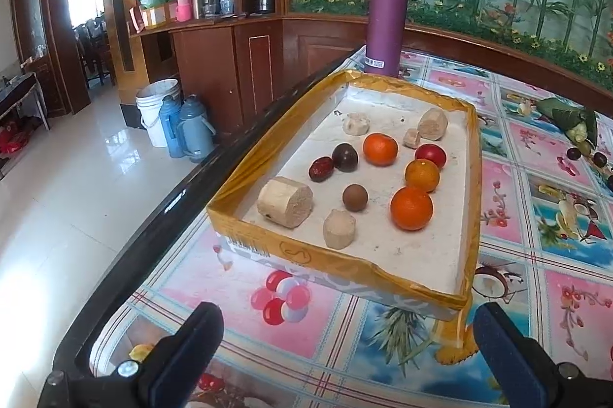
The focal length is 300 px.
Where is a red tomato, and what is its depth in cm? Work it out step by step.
Pixel: (432, 155)
Edge pixels: (417, 148), (446, 160)
Size in pixels = √((446 − 417)² + (160 − 148)²) = 31 px
Actual size ≈ 3.2 cm
Depth = focal length × actual size / size in pixels = 300 × 3.2 / 31 = 31.0 cm
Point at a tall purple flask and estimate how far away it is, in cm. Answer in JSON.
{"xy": [385, 18], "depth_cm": 41.5}
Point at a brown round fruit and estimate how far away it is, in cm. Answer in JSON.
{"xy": [355, 197], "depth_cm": 24.9}
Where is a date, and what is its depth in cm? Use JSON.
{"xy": [321, 169], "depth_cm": 27.9}
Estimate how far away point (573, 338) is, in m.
0.176
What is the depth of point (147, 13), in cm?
116.7
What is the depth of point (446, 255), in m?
0.230
